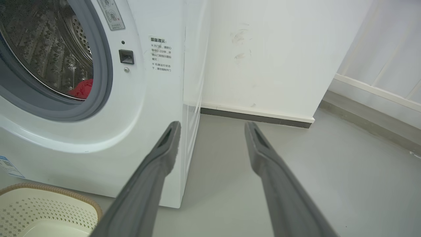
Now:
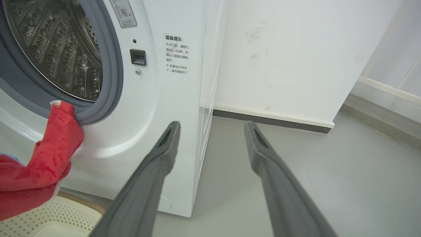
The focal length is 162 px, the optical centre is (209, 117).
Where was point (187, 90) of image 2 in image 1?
[172, 86]
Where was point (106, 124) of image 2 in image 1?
[97, 120]
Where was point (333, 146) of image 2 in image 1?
[313, 140]
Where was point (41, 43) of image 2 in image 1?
[28, 44]
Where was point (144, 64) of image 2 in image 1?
[132, 63]
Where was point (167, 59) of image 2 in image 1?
[152, 58]
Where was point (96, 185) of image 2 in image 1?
[86, 181]
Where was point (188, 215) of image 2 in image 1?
[177, 206]
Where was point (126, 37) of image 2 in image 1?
[115, 38]
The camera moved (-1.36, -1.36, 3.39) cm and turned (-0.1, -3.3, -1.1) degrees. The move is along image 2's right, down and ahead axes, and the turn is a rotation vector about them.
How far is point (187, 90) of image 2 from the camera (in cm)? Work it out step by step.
Match in image 1: (172, 86)
Lens distortion: small
Without the rotation = (172, 86) rotated by (0.1, 3.3, 1.1) degrees = (182, 85)
Parallax in x = 182 − 187 = -5 px, too small to triangulate
Depth by eye ≈ 23.9 cm
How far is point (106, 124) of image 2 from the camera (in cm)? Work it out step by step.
Match in image 1: (97, 120)
Lens distortion: small
Without the rotation = (97, 120) rotated by (0.1, 3.3, 1.1) degrees = (110, 118)
Parallax in y = 118 − 124 = -6 px, too small to triangulate
Depth by eye ≈ 33.6 cm
